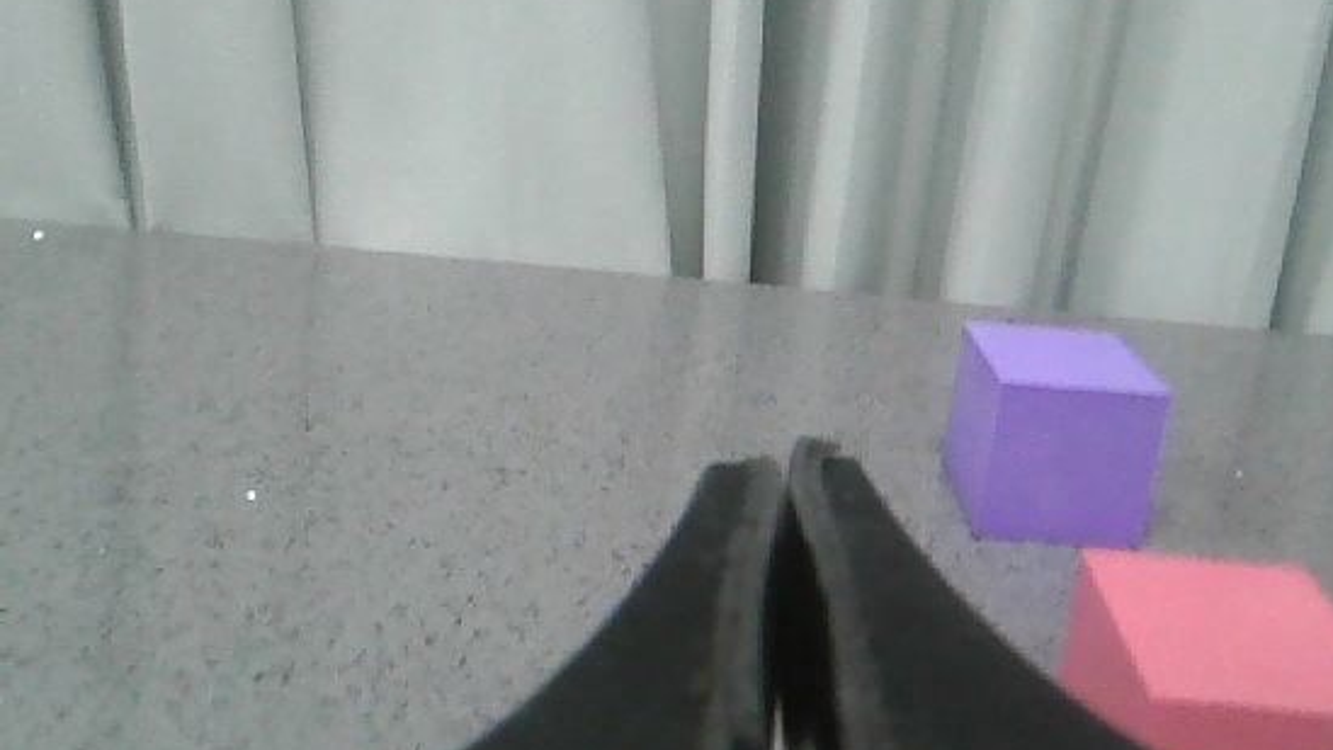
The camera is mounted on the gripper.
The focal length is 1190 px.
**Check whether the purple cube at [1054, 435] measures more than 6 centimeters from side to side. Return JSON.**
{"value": true}

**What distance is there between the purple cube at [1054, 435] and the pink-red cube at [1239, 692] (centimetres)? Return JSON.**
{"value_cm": 16.4}

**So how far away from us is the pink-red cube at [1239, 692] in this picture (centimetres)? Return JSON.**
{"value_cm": 25.5}

